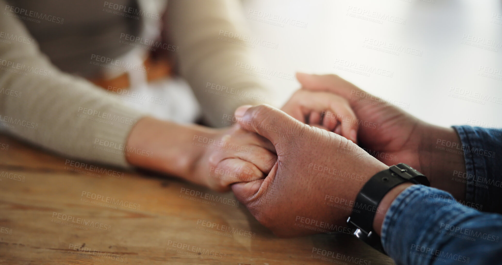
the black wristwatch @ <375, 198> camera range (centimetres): 27
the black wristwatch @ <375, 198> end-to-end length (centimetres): 7
